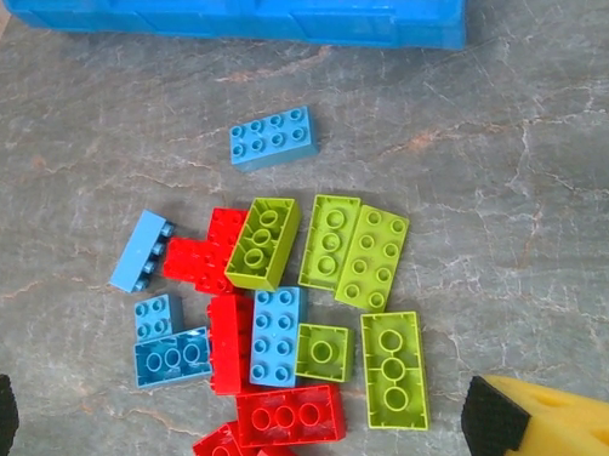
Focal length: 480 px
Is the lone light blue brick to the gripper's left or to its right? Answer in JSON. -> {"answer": "right"}
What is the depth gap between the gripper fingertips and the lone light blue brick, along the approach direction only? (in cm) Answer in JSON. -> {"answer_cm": 27.3}
